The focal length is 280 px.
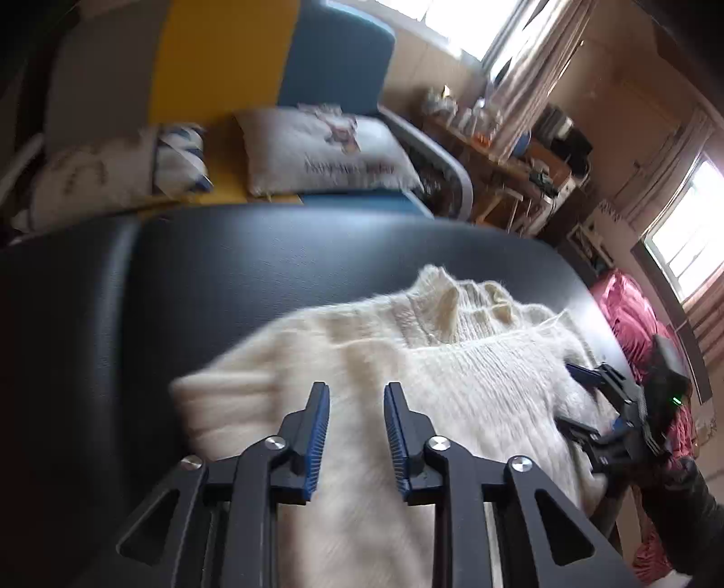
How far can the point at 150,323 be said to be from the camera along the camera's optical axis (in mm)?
149

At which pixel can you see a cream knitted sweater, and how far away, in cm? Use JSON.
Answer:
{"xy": [475, 376], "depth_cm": 18.3}

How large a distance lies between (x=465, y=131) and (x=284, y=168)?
0.95 metres

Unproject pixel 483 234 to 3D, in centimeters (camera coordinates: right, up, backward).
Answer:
(20.3, 12.9, -39.7)

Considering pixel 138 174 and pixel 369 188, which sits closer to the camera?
pixel 138 174

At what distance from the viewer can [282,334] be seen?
0.16m

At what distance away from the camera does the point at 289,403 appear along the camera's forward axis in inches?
5.15

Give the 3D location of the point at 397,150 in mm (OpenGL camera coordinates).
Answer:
(127, 503, -734)

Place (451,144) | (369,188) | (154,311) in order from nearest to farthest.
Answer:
(154,311) < (369,188) < (451,144)

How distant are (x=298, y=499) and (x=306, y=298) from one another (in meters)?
0.16

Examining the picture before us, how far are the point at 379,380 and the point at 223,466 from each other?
10.2 cm

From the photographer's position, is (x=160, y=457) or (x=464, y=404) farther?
(x=464, y=404)

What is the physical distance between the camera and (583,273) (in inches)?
73.80

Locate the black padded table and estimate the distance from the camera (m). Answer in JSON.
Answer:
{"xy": [272, 272], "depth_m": 0.209}

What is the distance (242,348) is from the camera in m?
0.16

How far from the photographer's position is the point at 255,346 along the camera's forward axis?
156 mm

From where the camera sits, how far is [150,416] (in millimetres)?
119

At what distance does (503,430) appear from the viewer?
158 mm

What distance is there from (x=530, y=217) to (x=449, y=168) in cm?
137.7
